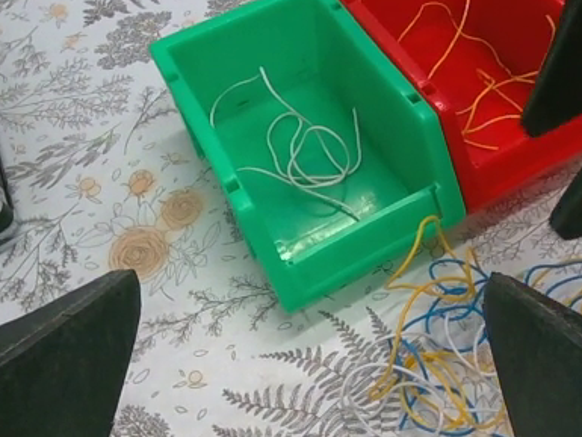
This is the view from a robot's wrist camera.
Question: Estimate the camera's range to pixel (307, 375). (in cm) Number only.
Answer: 33.7

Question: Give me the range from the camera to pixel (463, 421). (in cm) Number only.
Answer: 31.4

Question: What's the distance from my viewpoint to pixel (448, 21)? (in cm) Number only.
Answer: 45.2

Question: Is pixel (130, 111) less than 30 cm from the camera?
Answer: no

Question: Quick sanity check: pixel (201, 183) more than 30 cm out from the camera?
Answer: yes

